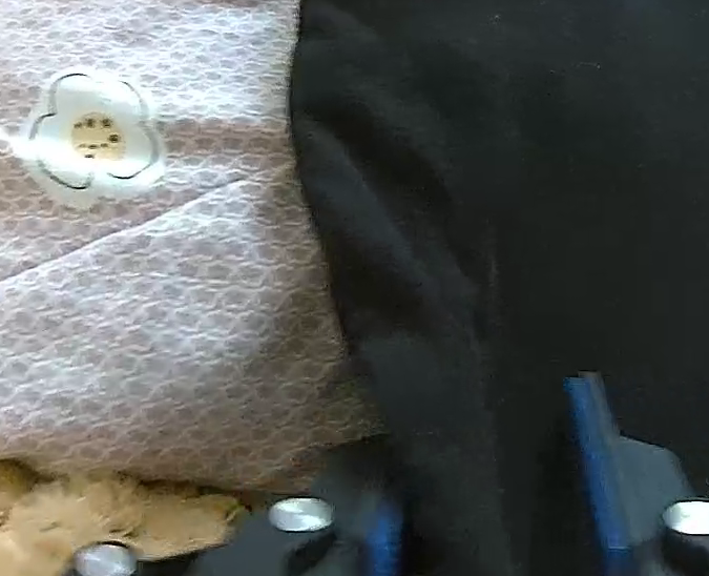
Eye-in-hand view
[request] The surface at x=429, y=368 and the surface at x=620, y=54: which one is nearer to the camera?
[reply] The surface at x=429, y=368
[request] How far does the surface at x=640, y=323 lie from the point of view of this shot?
[reply] Around 4.8 in
[request] Please determine how far apart the surface at x=429, y=368 and the surface at x=215, y=117 are.
[reply] Around 2.8 in
[request] How far do you reckon the surface at x=326, y=158 is from the surface at x=640, y=323?
[reply] Around 2.8 in
[request] Find the distance between the surface at x=158, y=537 and the camera.
[reply] Around 4.4 in
[request] Depth to the surface at x=215, y=117, please.
[reply] Around 5.3 in
[request] please estimate depth for the surface at x=36, y=505
[reply] Around 4.1 in
